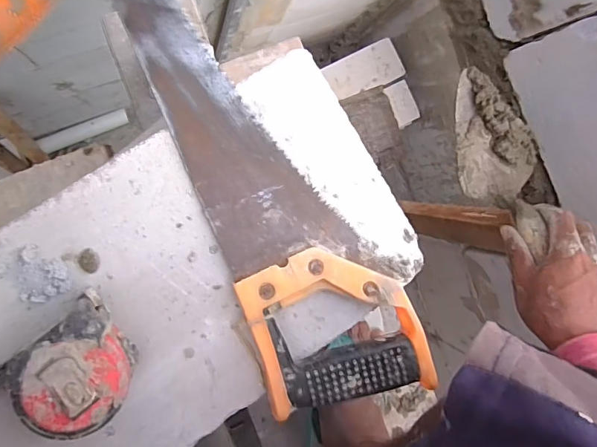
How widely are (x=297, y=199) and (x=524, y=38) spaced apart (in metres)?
0.369

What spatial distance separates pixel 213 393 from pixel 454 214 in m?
0.606

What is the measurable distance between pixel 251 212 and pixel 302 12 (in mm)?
2037

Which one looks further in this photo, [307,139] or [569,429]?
[307,139]

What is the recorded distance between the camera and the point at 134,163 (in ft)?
0.897

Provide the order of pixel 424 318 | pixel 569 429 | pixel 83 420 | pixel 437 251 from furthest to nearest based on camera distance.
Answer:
1. pixel 424 318
2. pixel 437 251
3. pixel 83 420
4. pixel 569 429

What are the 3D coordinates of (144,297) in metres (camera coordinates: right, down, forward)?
(-0.105, 0.049, 0.283)

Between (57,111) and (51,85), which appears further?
(57,111)

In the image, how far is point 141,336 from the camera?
0.284 m

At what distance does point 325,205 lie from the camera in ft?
1.028

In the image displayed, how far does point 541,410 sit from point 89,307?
0.224 m

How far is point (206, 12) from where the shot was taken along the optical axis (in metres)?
1.377

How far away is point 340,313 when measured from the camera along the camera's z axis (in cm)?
33.0

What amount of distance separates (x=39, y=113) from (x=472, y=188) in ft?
5.724

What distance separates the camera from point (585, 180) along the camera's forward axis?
50.6 cm

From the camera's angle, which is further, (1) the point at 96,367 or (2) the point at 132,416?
(2) the point at 132,416

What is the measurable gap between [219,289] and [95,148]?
0.271 m

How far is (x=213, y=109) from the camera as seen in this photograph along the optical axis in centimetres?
28.5

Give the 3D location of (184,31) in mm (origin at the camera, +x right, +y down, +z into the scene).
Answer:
(-79, -132, 276)

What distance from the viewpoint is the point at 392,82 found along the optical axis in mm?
2058

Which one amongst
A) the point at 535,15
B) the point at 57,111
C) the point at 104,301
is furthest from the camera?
the point at 57,111

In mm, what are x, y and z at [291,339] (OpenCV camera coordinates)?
(-7, 83, 319)

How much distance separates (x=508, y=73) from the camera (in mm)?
528
